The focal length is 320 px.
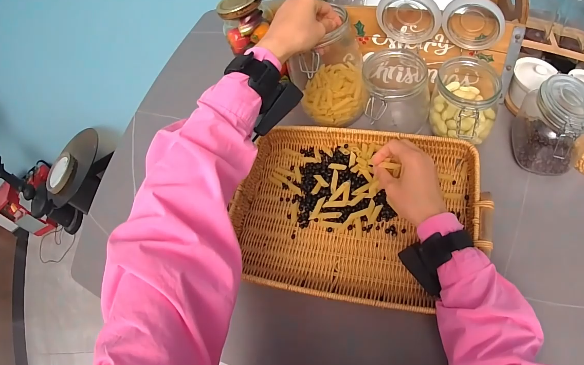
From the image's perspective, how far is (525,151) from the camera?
0.39m

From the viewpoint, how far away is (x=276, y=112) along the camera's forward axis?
35.1 cm

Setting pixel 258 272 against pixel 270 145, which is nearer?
pixel 258 272

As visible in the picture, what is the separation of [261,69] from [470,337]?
337 millimetres

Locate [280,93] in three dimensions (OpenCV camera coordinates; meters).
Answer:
(-0.015, -0.099, 0.345)

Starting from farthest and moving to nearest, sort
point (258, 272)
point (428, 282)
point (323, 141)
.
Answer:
point (323, 141), point (258, 272), point (428, 282)

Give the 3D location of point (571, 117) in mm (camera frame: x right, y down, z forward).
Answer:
(344, -86, 272)

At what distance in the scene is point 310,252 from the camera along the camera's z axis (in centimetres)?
45.0

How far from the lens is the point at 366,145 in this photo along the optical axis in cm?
47.3

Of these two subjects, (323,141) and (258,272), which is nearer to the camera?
(258,272)

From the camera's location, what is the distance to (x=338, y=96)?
0.49 meters

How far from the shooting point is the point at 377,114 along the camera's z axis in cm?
41.5

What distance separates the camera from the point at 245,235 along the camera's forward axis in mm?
494

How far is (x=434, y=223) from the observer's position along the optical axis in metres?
0.31

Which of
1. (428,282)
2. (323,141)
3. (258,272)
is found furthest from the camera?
(323,141)

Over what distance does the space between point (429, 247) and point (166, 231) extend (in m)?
0.27

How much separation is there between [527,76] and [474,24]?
145 millimetres

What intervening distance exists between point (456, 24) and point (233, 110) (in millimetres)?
342

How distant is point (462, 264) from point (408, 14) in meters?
0.35

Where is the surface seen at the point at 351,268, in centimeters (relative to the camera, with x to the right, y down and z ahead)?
(8.0, 11.9, 42.1)

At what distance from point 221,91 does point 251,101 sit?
31 mm

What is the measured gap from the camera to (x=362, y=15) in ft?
1.43
